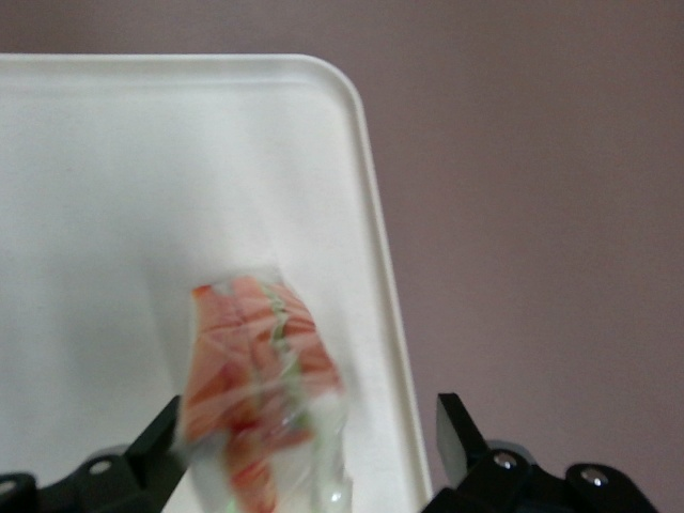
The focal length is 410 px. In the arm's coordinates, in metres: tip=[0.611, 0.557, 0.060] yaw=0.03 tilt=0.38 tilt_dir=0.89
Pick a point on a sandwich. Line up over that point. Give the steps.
Sandwich: at (262, 390)
Going straight down, the gripper lands at: (320, 398)
Offset right in the image ≈ -0.023 m
Offset up in the image ≈ 0.006 m
Image right, in the arm's axes = (cos(yaw), sin(yaw)) = (cos(0.03), sin(0.03)) = (1.000, 0.030)
Image up, in the arm's axes = (-sin(yaw), cos(yaw)) = (-0.030, 1.000)
Move = offset right × image right + offset up × image up = -0.023 × (1.000, 0.030) + 0.006 × (-0.030, 1.000) = (-0.023, 0.005) m
Target = tip + move = (0.611, 0.557) + (-0.023, 0.005) = (0.588, 0.562) m
Distance to move = √((-0.023)² + 0.005²) = 0.024 m
Lined up before moving (within 0.02 m)? 0.024 ≥ 0.02, so no
